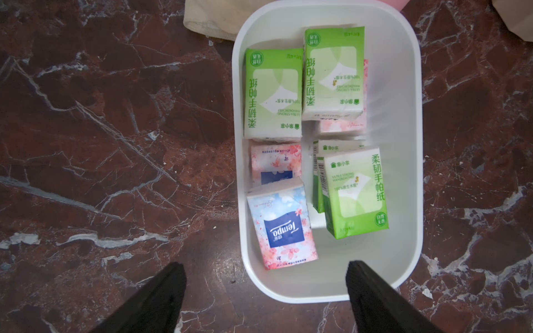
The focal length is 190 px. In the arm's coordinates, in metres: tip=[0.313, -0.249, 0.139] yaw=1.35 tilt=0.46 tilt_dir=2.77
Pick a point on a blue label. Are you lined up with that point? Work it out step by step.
Blue label: at (284, 228)
Where the gripper would land: (259, 223)
Offset right in the picture ≈ 0.022 m
Offset up in the picture ≈ -0.004 m
Picture right, in the arm's axes = (cos(yaw), sin(yaw)) = (cos(1.35), sin(1.35)) = (0.219, 0.976)
Picture up, in the arm's axes = (-sin(yaw), cos(yaw)) = (-0.976, 0.219)
Move = offset right * picture right + offset up * picture up = 0.022 * (0.219, 0.976) + (-0.004) * (-0.976, 0.219) = (0.009, 0.021) m
Goal = tip + move = (0.313, -0.249) + (0.009, 0.021) = (0.322, -0.228) m
Distance to move = sqrt(0.009^2 + 0.021^2) = 0.023 m
Lined up (within 0.02 m)? 0.023 >= 0.02, so no
